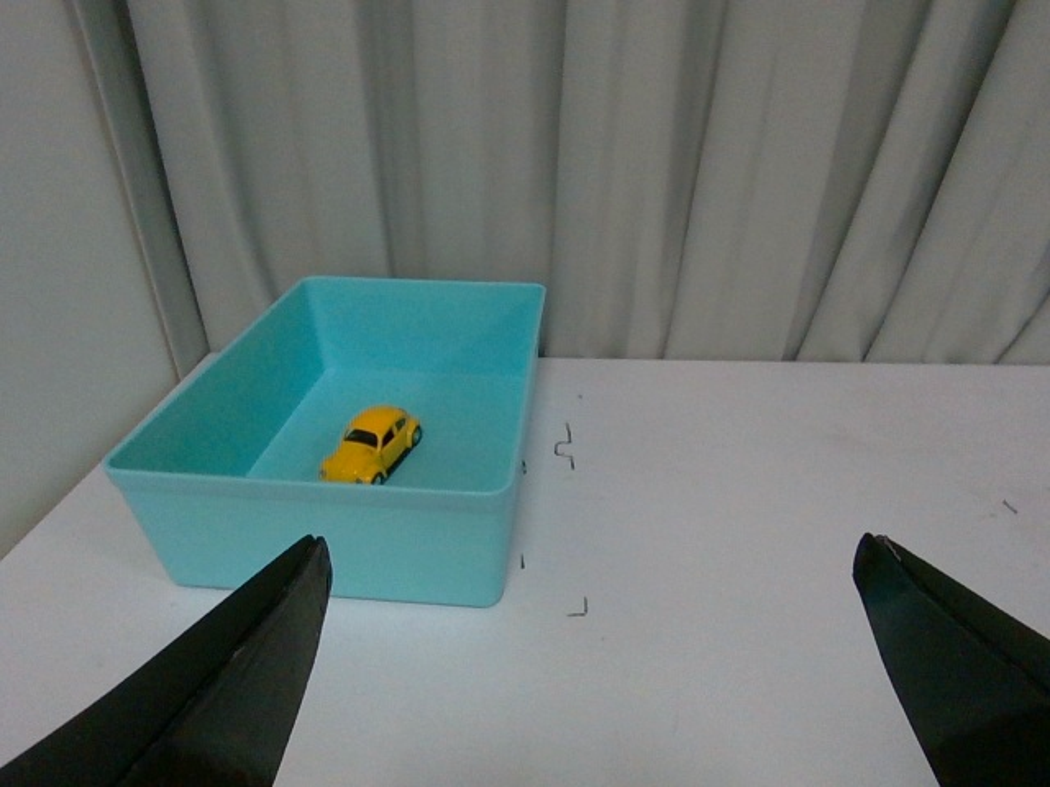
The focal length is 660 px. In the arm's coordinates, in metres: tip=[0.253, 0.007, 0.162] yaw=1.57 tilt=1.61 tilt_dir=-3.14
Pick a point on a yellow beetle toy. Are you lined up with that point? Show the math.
Yellow beetle toy: pixel (374, 445)
Spot straight below the gripper: below the image
Error right in the image ~ -0.117 m
Error up in the image ~ 0.341 m
Image right, in the arm's axes = (cos(yaw), sin(yaw)) = (cos(1.57), sin(1.57)) = (0.001, 1.000)
Image up, in the arm's axes = (-sin(yaw), cos(yaw)) = (-1.000, 0.001)
Move = error right * image right + error up * image up = -0.117 * (0.001, 1.000) + 0.341 * (-1.000, 0.001) = (-0.341, -0.117) m
New position = tip + move = (0.253, 0.007) + (-0.341, -0.117) = (-0.088, -0.110) m
Distance to move = sqrt((-0.341)**2 + (-0.117)**2) = 0.361 m
Lined up (within 0.02 m)? 0.361 >= 0.02, so no
